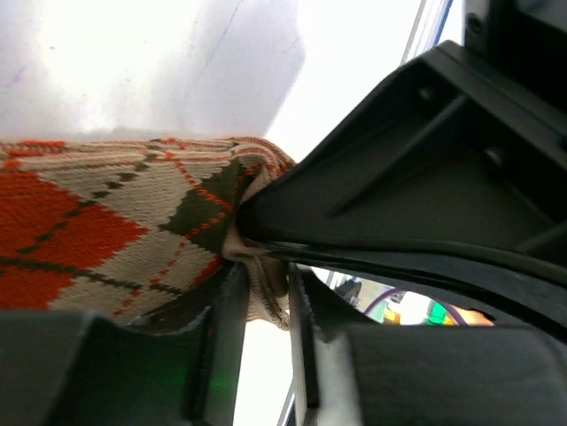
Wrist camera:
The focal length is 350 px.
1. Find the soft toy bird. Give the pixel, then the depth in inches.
The camera can't see the soft toy bird from here.
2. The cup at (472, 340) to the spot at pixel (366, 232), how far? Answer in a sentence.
I can't spot any cup.
